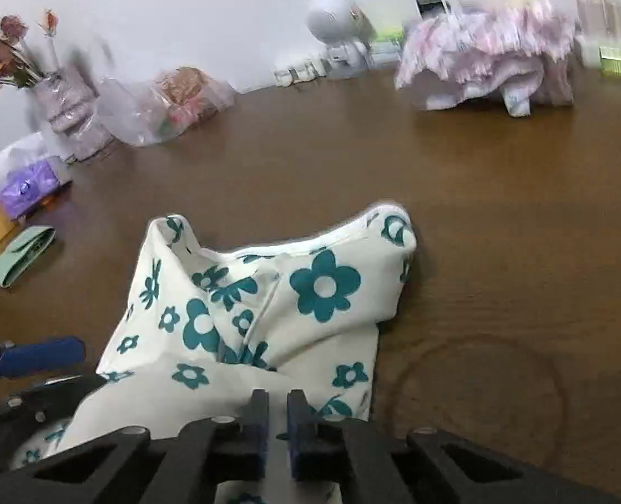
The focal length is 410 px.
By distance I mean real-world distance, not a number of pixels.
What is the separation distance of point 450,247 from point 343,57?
1.461ft

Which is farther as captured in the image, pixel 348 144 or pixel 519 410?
pixel 348 144

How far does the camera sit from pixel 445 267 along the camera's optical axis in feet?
0.695

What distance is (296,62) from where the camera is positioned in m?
0.655

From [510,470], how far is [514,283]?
14.0 centimetres

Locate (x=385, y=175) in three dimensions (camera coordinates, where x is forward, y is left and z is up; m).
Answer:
(0.313, -0.058, 0.060)

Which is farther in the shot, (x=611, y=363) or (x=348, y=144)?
(x=348, y=144)

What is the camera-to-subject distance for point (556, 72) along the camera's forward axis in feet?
0.953

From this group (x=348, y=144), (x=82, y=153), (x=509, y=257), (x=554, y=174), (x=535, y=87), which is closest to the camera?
(x=509, y=257)

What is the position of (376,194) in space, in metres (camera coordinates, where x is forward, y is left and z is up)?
(0.293, -0.047, 0.041)

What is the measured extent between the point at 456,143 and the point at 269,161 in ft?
0.608

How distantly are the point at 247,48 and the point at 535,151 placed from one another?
1.836 ft

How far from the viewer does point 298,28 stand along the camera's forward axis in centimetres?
61.1

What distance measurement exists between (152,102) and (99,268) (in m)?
0.382

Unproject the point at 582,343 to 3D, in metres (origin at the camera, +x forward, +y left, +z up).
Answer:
(0.148, -0.119, -0.035)

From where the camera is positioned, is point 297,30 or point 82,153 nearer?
point 297,30

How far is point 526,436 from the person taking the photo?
127 mm

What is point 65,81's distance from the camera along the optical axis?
81.1 centimetres

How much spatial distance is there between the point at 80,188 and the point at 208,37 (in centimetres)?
36.1

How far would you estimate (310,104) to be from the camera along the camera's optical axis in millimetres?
538

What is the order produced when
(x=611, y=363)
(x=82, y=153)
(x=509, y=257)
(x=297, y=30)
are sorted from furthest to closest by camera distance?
(x=82, y=153) > (x=297, y=30) > (x=509, y=257) > (x=611, y=363)

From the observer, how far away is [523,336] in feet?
0.531

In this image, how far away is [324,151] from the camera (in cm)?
38.9
